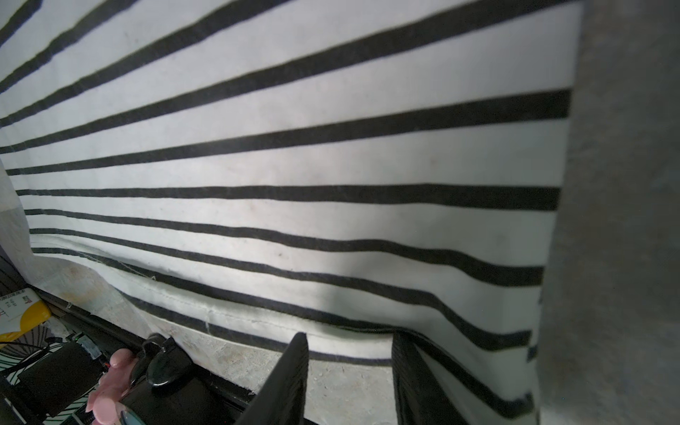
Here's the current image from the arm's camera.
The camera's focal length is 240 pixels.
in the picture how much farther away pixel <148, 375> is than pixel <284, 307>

8.2 cm.

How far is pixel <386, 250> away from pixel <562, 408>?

7.4 cm.

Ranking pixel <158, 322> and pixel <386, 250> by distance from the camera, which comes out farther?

Pixel <158, 322>.

